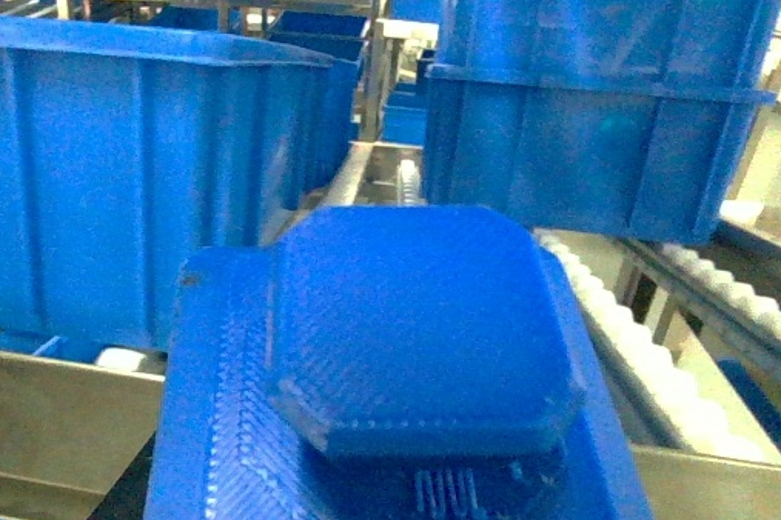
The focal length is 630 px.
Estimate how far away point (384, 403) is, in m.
0.060
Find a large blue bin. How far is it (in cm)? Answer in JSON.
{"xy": [19, 173], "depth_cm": 31.4}
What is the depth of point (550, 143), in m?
0.685
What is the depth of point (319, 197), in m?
0.715
